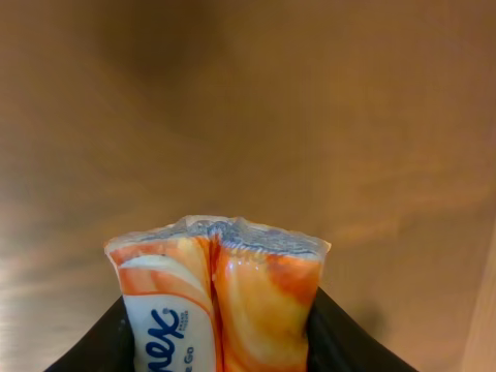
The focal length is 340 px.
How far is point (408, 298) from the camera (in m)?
0.359
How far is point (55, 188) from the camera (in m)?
0.185
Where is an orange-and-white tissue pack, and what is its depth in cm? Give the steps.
Location: (218, 273)
Edges: (123, 293), (314, 293)
Apparent size = 314 − 123 = 191 px
Real size ≈ 4.3 cm
Depth = focal length × real size / apparent size = 340 × 4.3 / 191 = 7.7 cm
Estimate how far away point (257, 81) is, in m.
0.227
